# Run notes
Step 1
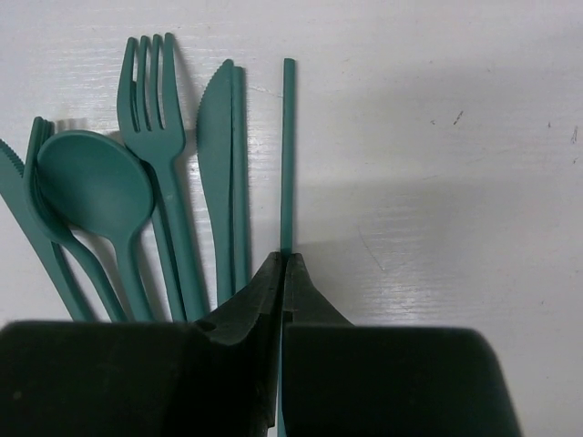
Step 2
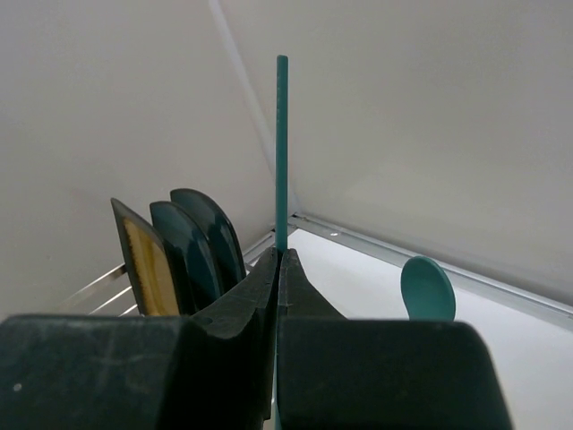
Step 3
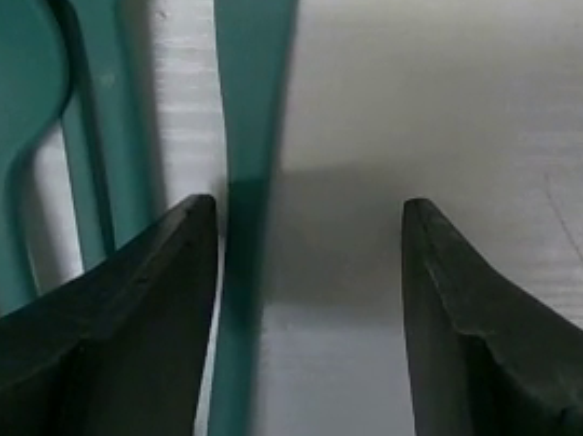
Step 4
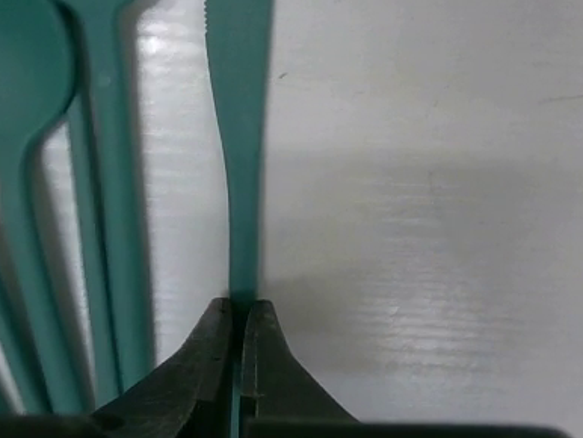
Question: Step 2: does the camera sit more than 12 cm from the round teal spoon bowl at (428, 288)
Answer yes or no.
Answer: yes

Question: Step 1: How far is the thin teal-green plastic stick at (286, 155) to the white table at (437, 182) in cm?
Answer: I get 6.2 cm.

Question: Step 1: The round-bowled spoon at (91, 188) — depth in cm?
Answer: Maybe 13.8 cm.

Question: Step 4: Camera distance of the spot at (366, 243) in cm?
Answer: The depth is 14.6 cm.

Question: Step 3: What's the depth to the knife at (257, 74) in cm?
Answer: It's about 14.4 cm away.

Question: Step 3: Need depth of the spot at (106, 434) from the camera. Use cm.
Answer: It's 8.5 cm away.

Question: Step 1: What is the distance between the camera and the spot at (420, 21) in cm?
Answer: It's 13.2 cm away.

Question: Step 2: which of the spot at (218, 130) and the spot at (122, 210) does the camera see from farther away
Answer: The more distant is the spot at (218, 130).

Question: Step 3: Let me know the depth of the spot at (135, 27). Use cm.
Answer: About 14.5 cm from the camera.

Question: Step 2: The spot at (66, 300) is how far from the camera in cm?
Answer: Its depth is about 54.1 cm.

